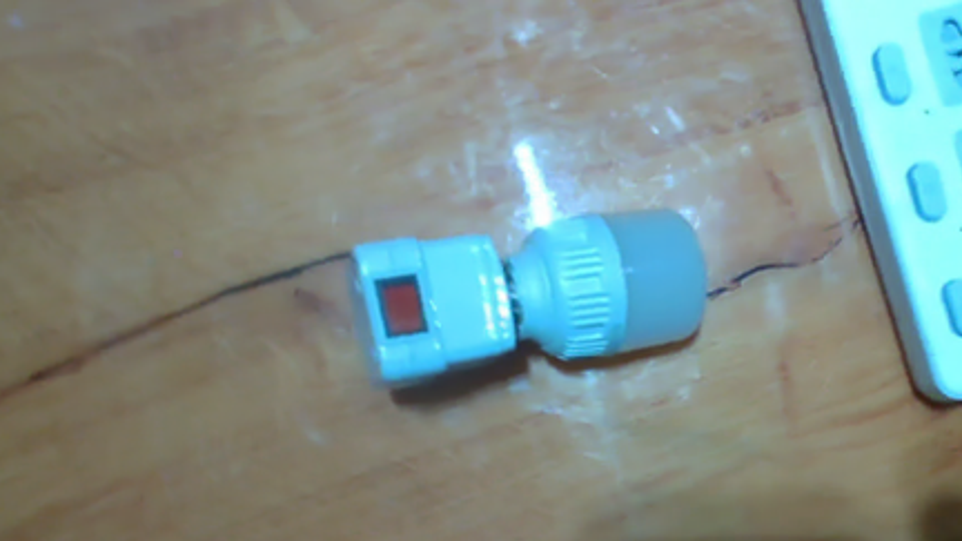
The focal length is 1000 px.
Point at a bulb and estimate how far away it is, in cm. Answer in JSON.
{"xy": [593, 292], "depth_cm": 32.8}
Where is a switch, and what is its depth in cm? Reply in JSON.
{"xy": [891, 67], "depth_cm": 34.6}
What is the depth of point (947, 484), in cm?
38.1
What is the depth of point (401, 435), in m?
0.385
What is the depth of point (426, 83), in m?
0.383
